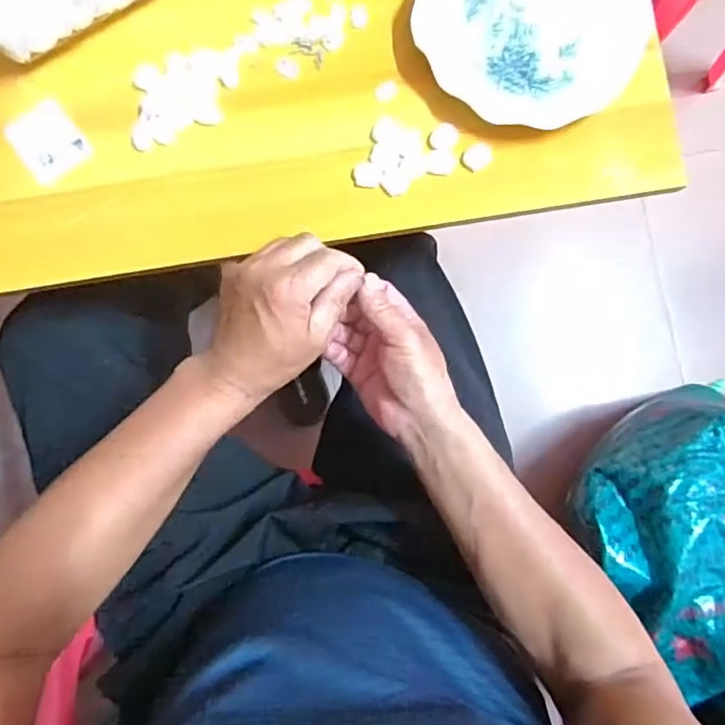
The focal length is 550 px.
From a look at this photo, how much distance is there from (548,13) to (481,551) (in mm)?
440

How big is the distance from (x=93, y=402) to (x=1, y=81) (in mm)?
278

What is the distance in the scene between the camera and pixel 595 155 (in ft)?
1.482

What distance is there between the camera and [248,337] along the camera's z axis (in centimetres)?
36.8

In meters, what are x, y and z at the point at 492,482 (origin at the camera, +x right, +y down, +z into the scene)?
(0.095, 0.087, 0.395)

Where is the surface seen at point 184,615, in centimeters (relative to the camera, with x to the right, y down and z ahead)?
(-14.7, 20.9, 46.1)

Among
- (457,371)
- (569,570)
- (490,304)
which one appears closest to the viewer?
(569,570)

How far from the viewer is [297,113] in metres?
0.464

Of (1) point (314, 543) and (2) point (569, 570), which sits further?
(1) point (314, 543)

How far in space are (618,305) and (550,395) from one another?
0.829 ft

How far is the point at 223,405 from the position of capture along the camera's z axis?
37.9cm

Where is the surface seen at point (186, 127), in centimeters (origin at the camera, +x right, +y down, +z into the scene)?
(-14.4, -19.3, 45.5)

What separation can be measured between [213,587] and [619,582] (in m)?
0.491

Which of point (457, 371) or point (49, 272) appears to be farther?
point (457, 371)

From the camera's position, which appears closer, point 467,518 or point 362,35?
point 467,518

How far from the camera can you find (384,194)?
45.2cm

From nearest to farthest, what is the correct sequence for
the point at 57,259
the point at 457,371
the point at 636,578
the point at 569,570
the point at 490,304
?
the point at 569,570
the point at 57,259
the point at 457,371
the point at 636,578
the point at 490,304

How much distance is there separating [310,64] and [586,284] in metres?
0.848

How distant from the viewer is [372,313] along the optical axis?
0.410m

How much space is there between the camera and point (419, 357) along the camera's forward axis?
397 millimetres

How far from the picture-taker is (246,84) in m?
0.459

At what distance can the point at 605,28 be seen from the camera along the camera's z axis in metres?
0.447

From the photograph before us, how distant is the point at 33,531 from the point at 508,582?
309mm
